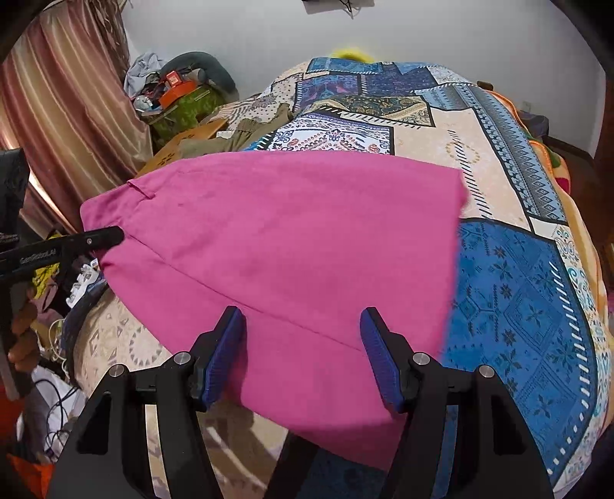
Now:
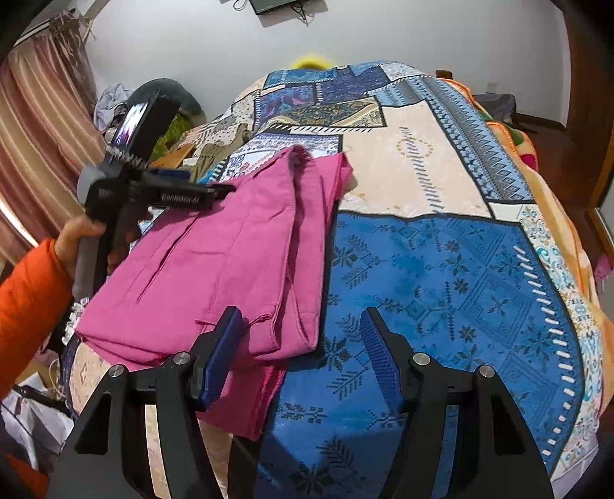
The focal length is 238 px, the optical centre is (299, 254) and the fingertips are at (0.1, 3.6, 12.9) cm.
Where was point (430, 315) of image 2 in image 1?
[480, 315]
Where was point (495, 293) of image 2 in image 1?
[532, 303]
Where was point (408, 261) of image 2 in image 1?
[461, 259]
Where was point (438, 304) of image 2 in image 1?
[487, 306]
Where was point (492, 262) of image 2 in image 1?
[531, 274]
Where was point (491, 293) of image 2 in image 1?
[529, 302]
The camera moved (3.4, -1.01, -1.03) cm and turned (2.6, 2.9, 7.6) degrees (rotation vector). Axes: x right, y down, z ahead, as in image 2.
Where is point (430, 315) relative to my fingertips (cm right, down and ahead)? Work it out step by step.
In image 1: (480, 315)
Lens distortion: too large to triangulate
Estimated depth ≈ 13.9 cm
Right of the camera ≈ 8.9 cm
Down from the camera ≈ 4.2 cm
Offset = (right, down, depth) - fingertips = (8.9, 4.2, 13.9) - (0.1, 3.6, 12.9) = (8.8, 0.6, 1.0) cm
Between the fingers? no
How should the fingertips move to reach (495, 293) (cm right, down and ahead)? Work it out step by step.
In image 1: (532, 303)
Lens distortion: too large to triangulate
Estimated depth ≈ 13.4 cm
Right of the camera ≈ 15.0 cm
Down from the camera ≈ 3.0 cm
Offset = (right, down, depth) - fingertips = (15.0, 3.0, 13.4) - (0.1, 3.6, 12.9) = (14.9, -0.6, 0.5) cm
Between the fingers? no
